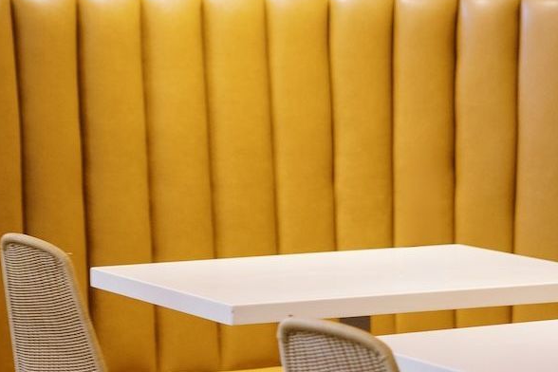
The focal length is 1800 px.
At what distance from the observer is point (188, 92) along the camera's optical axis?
4475mm

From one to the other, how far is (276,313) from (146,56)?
54.9 inches

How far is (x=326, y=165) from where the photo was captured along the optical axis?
4612mm

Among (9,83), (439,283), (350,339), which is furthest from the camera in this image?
(9,83)

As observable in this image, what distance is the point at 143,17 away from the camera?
4.44 metres

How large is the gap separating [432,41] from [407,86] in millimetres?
133

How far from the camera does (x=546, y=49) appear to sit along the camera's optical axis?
179 inches

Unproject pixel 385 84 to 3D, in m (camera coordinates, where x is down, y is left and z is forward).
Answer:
(-0.26, -0.27, 4.67)

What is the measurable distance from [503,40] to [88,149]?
3.62 ft

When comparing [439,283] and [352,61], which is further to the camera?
[352,61]

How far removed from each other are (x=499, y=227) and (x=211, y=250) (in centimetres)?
75

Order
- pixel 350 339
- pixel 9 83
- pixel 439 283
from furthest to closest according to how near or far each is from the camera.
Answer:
pixel 9 83 → pixel 439 283 → pixel 350 339

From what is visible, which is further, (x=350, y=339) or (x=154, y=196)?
(x=154, y=196)

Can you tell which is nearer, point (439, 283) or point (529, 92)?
point (439, 283)

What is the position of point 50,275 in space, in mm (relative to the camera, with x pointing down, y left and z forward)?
(159, 404, 3168)

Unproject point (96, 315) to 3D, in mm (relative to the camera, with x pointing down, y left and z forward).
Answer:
(311, 438, 4291)

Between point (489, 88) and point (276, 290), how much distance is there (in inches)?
56.8

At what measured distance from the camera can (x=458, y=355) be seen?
8.90 ft

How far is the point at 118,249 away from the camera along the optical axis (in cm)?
434

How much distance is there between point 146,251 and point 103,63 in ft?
1.54

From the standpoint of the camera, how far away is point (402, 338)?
288 cm

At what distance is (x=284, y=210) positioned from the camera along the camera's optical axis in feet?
15.0

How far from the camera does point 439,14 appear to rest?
15.3 ft
